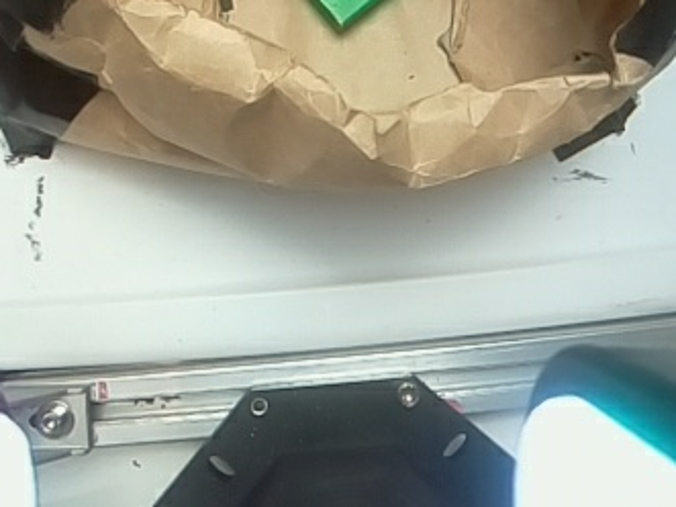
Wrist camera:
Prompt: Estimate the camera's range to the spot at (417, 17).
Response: 29.5 centimetres

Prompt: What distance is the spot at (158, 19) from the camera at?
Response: 17.7 centimetres

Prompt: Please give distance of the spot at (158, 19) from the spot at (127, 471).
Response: 19.6 centimetres

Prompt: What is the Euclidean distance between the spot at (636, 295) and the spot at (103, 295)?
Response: 23.0 centimetres

